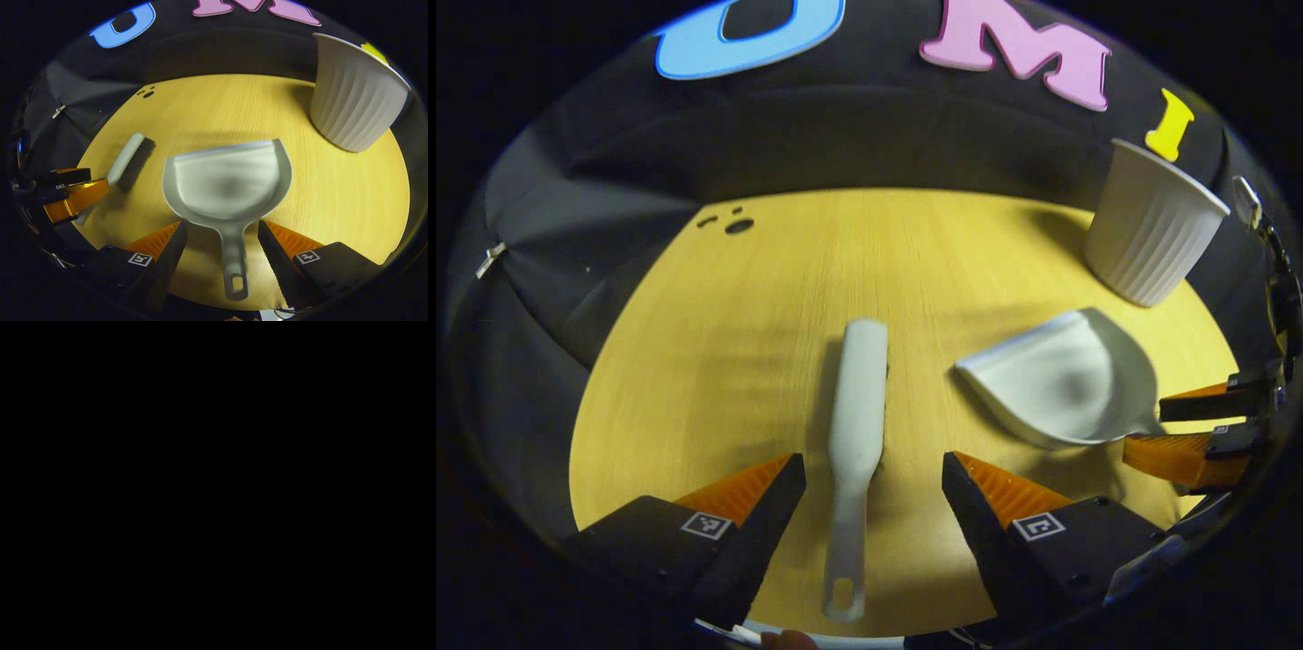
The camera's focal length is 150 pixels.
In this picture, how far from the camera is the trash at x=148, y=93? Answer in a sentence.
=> The trash at x=148, y=93 has a depth from the camera of 500 millimeters.
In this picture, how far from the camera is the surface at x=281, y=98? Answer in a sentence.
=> The surface at x=281, y=98 has a depth from the camera of 325 millimeters.
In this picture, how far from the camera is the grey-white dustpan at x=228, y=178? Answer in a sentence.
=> The grey-white dustpan at x=228, y=178 has a depth from the camera of 218 millimeters.
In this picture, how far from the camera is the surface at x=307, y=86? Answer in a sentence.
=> The surface at x=307, y=86 has a depth from the camera of 354 millimeters.
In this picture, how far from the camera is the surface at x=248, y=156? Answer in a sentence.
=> The surface at x=248, y=156 has a depth from the camera of 224 millimeters.
